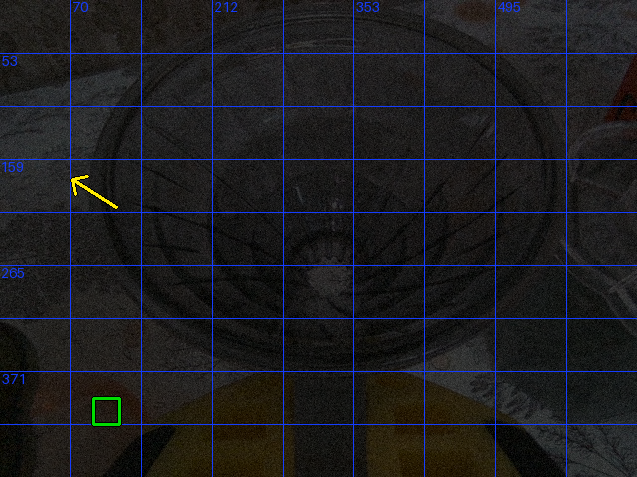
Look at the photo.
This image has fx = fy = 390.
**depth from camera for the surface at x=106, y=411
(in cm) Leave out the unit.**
19.6

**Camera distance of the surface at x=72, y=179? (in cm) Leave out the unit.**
28.8

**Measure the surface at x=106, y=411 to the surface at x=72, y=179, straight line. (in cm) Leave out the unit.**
18.0

